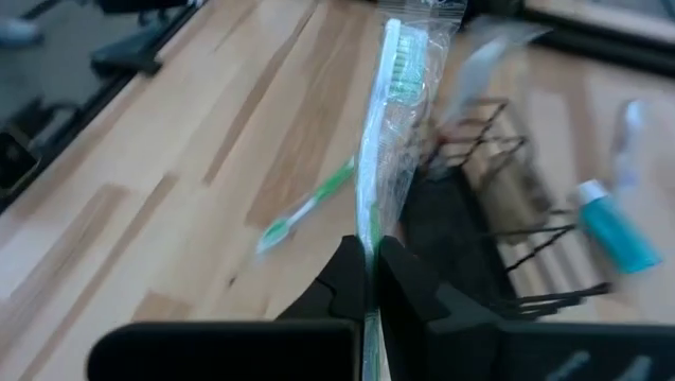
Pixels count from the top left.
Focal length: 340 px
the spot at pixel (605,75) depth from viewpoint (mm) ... 482
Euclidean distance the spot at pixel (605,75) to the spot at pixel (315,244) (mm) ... 485
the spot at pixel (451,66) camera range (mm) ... 455
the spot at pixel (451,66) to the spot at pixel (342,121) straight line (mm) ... 187
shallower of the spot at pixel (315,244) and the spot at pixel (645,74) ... spot at pixel (315,244)
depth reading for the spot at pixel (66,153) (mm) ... 316
